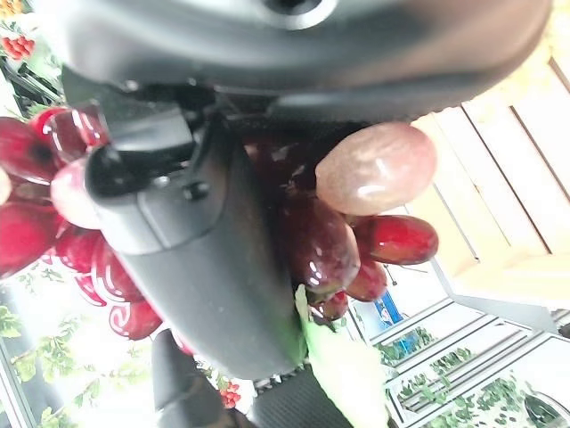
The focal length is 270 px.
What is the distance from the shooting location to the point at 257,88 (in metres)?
0.050

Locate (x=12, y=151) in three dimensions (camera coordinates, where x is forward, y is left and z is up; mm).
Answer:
(82, 83, 22)

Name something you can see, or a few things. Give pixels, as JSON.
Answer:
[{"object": "red grapes", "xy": [403, 240]}]

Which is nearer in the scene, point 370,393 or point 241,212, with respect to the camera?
point 241,212

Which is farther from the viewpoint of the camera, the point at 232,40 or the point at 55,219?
the point at 55,219

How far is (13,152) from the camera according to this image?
0.082m

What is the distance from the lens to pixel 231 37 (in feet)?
0.134

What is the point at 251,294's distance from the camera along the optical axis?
0.067 meters

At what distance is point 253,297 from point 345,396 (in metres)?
0.070

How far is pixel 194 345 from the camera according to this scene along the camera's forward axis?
7.3 centimetres

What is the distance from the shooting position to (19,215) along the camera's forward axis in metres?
0.082

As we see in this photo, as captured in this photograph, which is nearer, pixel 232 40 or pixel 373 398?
pixel 232 40

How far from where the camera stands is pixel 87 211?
76 millimetres

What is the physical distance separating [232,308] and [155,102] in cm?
4.8

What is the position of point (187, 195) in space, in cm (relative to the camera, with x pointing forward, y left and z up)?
(4.9, 1.8, 0.5)

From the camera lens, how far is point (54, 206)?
0.275 feet

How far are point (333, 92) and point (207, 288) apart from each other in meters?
0.049
